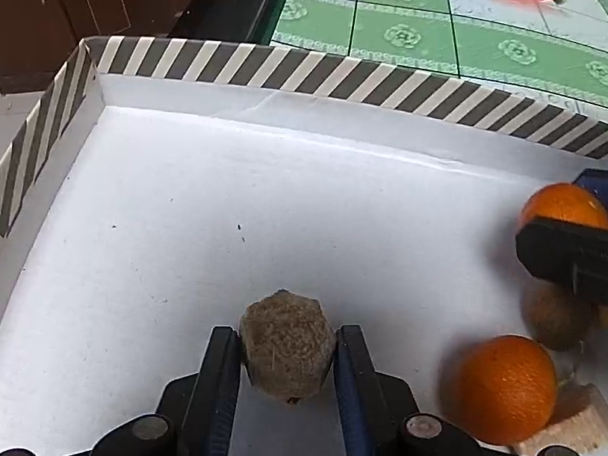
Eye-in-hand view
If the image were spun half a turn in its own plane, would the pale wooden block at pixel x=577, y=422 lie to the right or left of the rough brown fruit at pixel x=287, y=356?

left

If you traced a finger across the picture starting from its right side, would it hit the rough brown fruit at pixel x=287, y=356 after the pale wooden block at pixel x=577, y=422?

yes

